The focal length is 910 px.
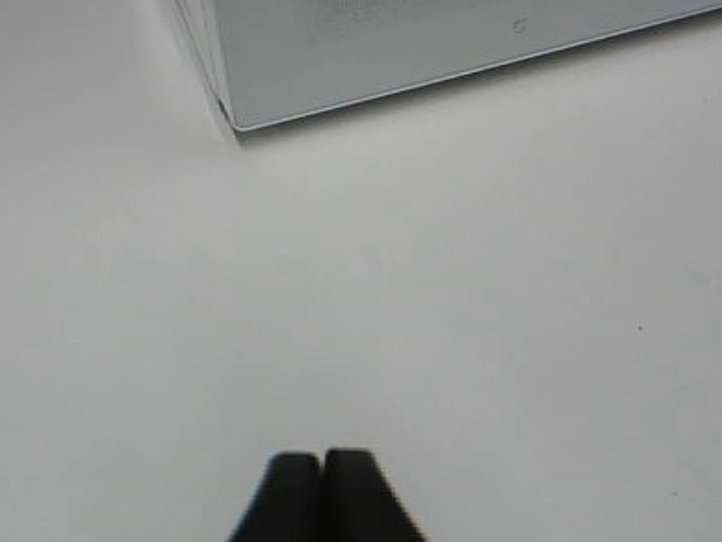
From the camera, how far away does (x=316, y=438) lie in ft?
1.339

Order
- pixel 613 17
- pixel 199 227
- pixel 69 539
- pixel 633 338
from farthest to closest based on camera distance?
pixel 613 17 > pixel 199 227 > pixel 633 338 > pixel 69 539

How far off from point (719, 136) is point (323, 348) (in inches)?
10.43

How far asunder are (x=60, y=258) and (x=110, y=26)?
214mm

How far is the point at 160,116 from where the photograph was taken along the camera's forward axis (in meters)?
0.559

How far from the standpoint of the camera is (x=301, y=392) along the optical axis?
424 mm

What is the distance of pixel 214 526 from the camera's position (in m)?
0.381

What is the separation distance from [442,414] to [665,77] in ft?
0.922

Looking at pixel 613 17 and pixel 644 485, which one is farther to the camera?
pixel 613 17

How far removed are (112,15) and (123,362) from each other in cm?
30.0

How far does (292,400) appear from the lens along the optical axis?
1.385ft

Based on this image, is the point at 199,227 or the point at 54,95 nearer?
the point at 199,227

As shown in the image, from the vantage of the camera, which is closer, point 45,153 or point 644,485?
point 644,485

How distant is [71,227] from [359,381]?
189 mm

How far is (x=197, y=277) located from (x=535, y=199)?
0.187 meters

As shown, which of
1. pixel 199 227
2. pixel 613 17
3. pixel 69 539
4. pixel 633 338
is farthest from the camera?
pixel 613 17

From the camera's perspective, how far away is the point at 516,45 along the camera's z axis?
555 mm

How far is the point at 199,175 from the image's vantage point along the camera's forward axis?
524 mm

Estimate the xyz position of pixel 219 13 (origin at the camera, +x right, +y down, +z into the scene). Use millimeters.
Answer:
(-72, -131, 466)

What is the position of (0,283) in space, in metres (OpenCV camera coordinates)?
(-0.188, 0.006, 0.473)

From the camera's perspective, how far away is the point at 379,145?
53.6cm

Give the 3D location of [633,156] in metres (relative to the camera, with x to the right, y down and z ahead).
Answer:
(0.153, -0.064, 0.524)

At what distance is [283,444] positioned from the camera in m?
0.407
